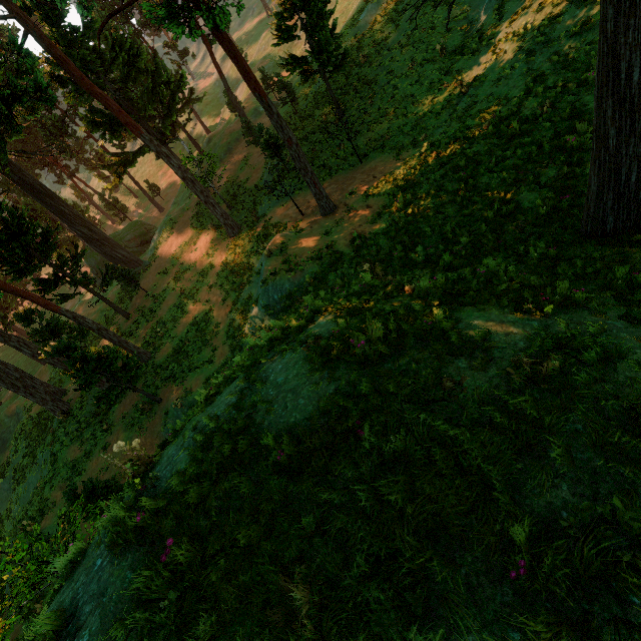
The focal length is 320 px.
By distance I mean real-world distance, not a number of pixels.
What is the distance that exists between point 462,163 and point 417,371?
32.4 ft

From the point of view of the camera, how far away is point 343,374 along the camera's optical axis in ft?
13.9

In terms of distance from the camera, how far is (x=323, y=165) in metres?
21.2

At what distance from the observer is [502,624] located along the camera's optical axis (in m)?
2.04

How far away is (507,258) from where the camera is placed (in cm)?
770

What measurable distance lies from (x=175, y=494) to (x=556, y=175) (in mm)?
11219

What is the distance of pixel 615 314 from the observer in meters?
4.41

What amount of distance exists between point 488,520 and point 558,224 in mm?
7893

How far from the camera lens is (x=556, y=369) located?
3.34m

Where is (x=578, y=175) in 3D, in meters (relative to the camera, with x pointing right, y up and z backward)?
(6.58, 3.69, -8.17)

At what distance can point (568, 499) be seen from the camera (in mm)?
2379

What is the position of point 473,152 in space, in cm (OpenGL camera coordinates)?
(541, 595, -1136)

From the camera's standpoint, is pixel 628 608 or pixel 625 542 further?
pixel 625 542

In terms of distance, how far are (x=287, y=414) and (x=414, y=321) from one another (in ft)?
7.90

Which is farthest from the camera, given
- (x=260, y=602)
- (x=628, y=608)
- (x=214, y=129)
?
(x=214, y=129)

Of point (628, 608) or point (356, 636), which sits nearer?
point (628, 608)

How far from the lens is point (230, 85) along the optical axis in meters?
55.8

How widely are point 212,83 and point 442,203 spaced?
71194 mm

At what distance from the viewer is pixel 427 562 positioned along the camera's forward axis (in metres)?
2.43

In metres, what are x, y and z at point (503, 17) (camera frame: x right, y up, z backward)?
(8.09, 13.40, -14.18)

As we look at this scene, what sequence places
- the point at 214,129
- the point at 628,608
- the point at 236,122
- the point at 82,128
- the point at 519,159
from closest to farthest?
1. the point at 628,608
2. the point at 519,159
3. the point at 82,128
4. the point at 236,122
5. the point at 214,129

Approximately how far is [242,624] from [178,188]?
55.9 meters

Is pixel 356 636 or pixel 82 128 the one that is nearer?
pixel 356 636
